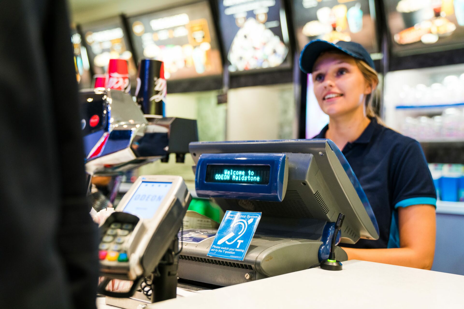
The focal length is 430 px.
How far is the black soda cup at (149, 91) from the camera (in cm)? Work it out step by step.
Edge pixels: (153, 59), (149, 114)
Real size ≈ 16.4 cm
Apparent size = √((153 − 149)² + (114 − 59)²) = 55 px
Distance from the camera = focal length × real size ÷ apparent size = 430 × 16.4 ÷ 55 = 128.2 cm
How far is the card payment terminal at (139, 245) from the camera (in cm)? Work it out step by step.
Edge pixels: (151, 174), (131, 296)
Real size ≈ 18.2 cm
Apparent size = √((151 − 131)² + (296 − 174)²) = 124 px
Distance from the camera = focal length × real size ÷ apparent size = 430 × 18.2 ÷ 124 = 63.1 cm
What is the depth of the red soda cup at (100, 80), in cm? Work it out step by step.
Edge pixels: (100, 74), (100, 87)
Real size ≈ 4.1 cm
Apparent size = 87 − 74 = 13 px
Distance from the camera = focal length × real size ÷ apparent size = 430 × 4.1 ÷ 13 = 135.6 cm
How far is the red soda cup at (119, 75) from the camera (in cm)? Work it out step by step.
Edge pixels: (118, 59), (118, 90)
Real size ≈ 9.5 cm
Apparent size = 90 − 59 = 31 px
Distance from the camera = focal length × real size ÷ apparent size = 430 × 9.5 ÷ 31 = 131.8 cm
